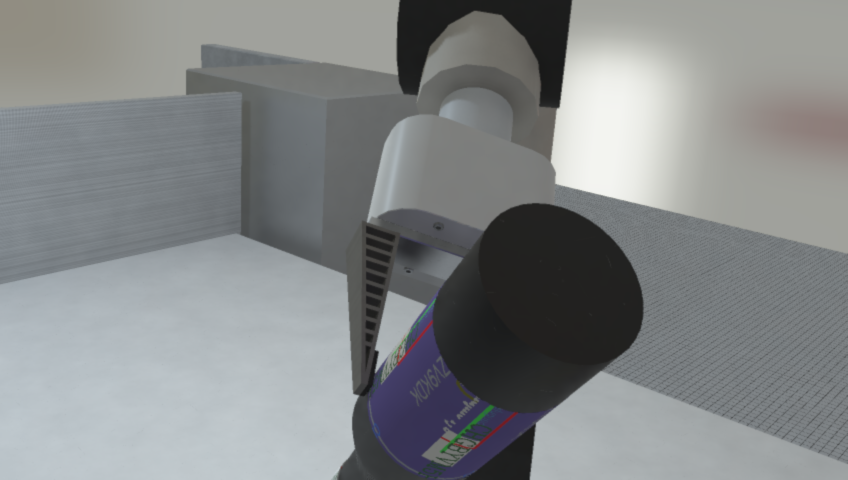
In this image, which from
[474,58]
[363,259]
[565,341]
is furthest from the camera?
[474,58]

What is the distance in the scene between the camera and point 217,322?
4.548ft

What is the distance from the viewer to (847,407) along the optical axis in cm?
295.9

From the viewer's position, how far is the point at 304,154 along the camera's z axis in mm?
1720

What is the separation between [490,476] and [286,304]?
73.1cm

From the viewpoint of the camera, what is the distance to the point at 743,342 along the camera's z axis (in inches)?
135.64

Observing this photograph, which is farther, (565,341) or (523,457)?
(523,457)

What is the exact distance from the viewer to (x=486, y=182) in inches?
16.52

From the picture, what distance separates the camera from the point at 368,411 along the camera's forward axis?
0.36 meters

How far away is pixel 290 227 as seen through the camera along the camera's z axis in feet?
5.87

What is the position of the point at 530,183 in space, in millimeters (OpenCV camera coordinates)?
(52, -28, 430)

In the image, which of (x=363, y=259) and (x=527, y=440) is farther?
(x=527, y=440)

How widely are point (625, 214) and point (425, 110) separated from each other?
16.046ft

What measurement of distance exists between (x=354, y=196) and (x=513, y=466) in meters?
1.03

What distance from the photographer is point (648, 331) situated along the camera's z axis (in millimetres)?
3487

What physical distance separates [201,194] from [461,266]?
5.002 ft

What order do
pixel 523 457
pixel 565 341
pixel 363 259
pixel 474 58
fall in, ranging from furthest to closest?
pixel 523 457, pixel 474 58, pixel 363 259, pixel 565 341

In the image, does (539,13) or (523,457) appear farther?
(523,457)

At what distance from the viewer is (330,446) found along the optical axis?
1.05 metres

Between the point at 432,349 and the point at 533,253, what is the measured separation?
0.05m

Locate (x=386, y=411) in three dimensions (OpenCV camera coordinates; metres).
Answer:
(-0.015, 0.067, 0.346)

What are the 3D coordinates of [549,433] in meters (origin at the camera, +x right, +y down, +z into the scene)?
(0.160, 0.246, 1.121)

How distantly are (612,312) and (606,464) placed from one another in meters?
0.83
